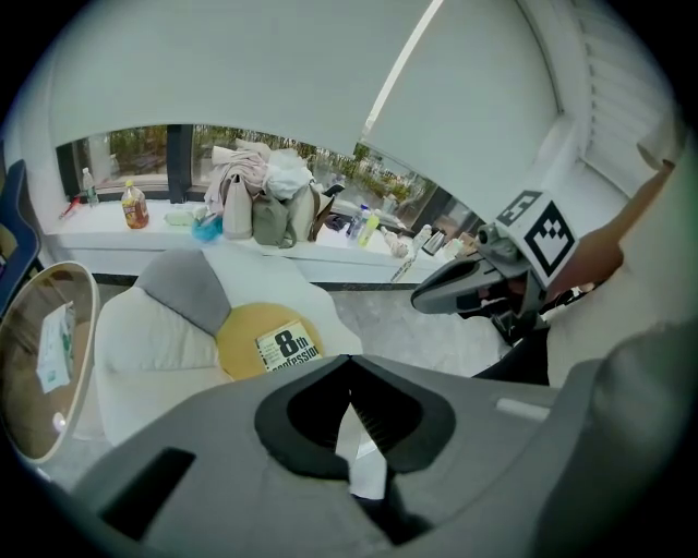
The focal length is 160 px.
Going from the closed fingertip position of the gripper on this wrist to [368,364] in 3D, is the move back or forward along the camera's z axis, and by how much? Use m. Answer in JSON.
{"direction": "back", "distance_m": 0.020}

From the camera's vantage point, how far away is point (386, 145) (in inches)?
27.27

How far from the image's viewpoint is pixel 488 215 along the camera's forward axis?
1.333 metres

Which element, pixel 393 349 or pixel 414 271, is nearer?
pixel 393 349

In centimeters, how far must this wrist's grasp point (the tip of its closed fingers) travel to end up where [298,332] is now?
48.6

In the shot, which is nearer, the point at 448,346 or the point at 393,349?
the point at 393,349

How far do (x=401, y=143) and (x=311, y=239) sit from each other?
684 mm

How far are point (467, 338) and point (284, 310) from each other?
1.695 metres

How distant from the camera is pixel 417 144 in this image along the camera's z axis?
2.345 feet

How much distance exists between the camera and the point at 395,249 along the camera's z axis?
1003 mm

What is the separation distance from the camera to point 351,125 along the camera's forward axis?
0.585m

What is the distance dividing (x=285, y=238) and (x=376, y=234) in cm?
66.4

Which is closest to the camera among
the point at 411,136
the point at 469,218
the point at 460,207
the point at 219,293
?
the point at 219,293

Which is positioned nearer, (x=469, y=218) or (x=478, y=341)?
(x=478, y=341)

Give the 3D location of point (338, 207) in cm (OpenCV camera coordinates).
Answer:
(-7.0, -45.2, 106.6)

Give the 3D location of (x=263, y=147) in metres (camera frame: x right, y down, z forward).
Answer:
(-0.508, -0.755, 0.771)

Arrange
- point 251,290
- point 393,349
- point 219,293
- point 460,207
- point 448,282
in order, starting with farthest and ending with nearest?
point 460,207 → point 393,349 → point 251,290 → point 219,293 → point 448,282

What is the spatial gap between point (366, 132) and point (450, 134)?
20.93 inches

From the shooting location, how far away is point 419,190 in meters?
1.270

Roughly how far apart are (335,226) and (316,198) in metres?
0.334

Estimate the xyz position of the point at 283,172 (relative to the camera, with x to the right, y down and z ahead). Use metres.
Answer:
(-0.239, -0.369, 0.519)

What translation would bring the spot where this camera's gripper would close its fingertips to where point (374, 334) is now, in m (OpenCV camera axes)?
(0.160, 0.339, 0.927)

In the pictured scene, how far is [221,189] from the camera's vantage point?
0.477 m

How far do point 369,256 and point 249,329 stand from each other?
713 mm

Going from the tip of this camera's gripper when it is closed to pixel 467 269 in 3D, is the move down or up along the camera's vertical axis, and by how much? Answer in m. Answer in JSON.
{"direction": "up", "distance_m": 0.059}

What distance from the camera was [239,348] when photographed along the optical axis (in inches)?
18.83

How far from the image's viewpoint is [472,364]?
3.864ft
